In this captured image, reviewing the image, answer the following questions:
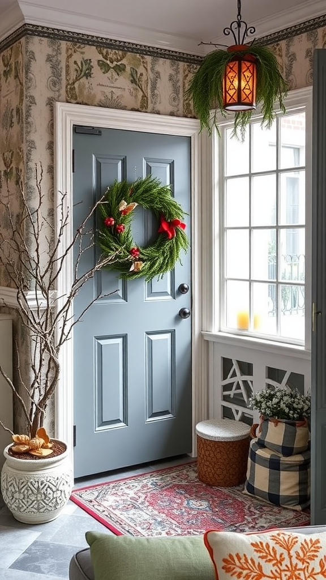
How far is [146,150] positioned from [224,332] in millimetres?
1248

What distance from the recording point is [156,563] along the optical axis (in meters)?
1.27

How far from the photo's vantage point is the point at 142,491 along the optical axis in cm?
353

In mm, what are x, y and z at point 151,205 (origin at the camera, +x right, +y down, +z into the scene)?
(-70, -508, 3766)

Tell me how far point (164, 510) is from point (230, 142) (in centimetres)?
223

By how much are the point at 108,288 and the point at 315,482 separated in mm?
1587

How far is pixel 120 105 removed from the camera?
3707mm

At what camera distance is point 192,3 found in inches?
131

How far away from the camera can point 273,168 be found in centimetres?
366

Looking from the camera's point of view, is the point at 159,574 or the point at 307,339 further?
the point at 307,339

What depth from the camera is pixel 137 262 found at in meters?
3.67

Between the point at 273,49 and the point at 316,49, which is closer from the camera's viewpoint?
the point at 316,49

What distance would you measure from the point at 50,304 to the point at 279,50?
75.2 inches

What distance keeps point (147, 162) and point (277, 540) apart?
115 inches

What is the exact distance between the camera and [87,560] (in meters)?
1.43

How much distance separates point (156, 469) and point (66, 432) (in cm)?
67

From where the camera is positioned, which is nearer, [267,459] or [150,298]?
[267,459]

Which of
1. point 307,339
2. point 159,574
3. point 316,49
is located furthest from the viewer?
point 307,339

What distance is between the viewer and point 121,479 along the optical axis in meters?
3.73

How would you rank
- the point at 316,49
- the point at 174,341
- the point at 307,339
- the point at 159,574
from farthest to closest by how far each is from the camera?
the point at 174,341 > the point at 307,339 > the point at 316,49 > the point at 159,574

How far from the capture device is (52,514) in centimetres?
316

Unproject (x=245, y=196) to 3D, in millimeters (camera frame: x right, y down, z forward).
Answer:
(509, -579, 3879)

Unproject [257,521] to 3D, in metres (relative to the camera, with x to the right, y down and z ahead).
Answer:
(0.47, 1.15, 3.12)
